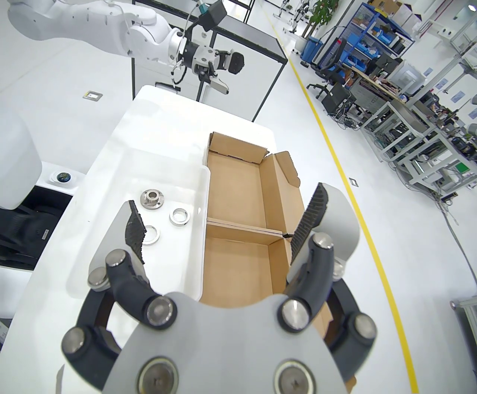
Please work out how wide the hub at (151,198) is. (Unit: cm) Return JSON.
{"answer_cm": 5}
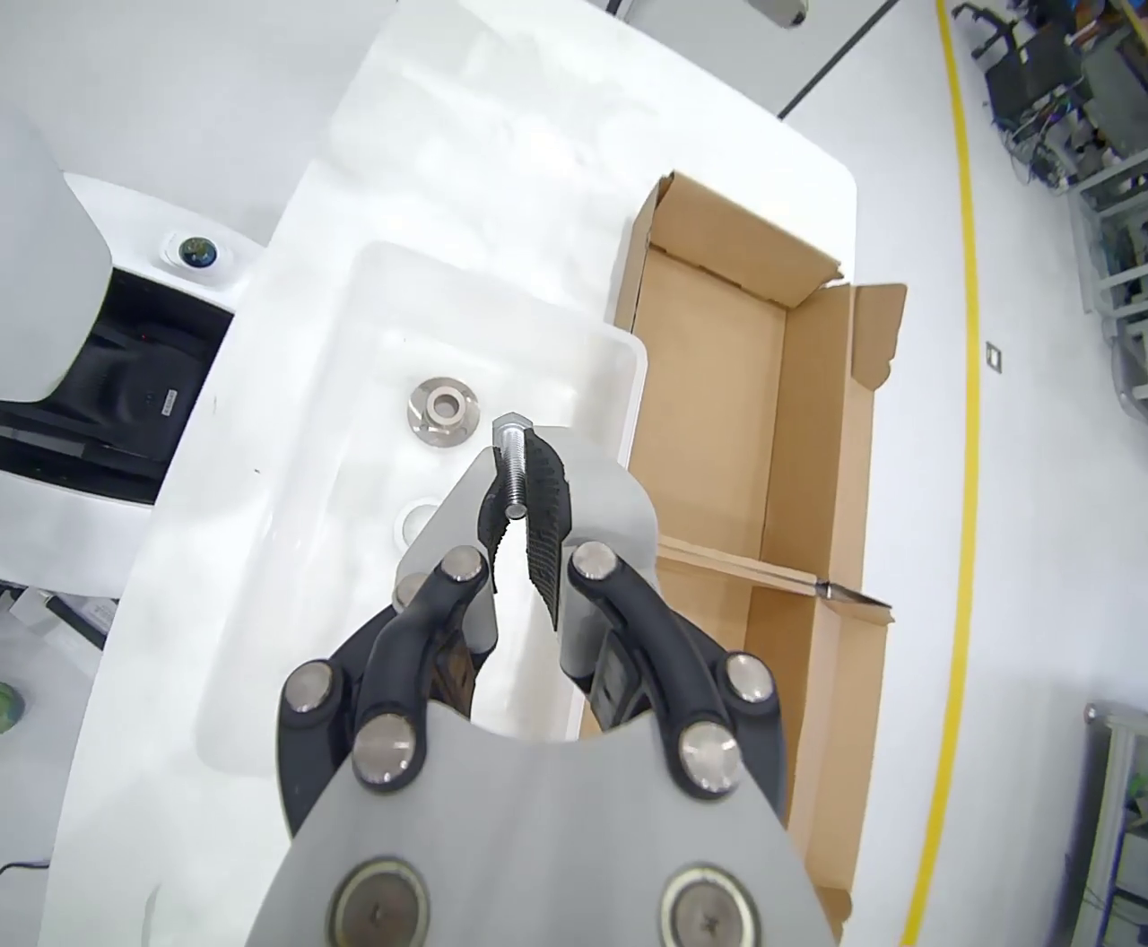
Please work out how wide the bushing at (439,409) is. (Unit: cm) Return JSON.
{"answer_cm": 5}
